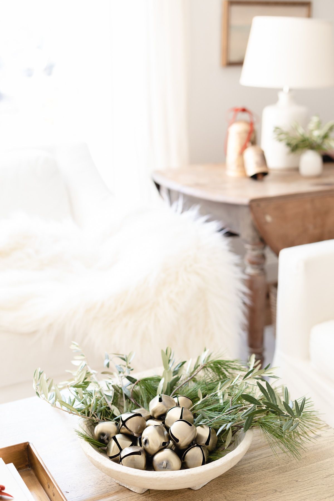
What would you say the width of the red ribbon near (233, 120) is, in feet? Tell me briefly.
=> The red ribbon near (233, 120) measures 0.3 ft across.
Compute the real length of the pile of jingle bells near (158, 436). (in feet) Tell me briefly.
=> Along its longest axis, the pile of jingle bells near (158, 436) measures 0.7 ft.
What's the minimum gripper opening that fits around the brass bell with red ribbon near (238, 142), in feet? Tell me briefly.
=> The real width of the brass bell with red ribbon near (238, 142) is roughly 0.3 ft.
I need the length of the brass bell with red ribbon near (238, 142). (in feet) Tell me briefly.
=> Taking its longest dimension, the brass bell with red ribbon near (238, 142) measures about 0.8 ft.
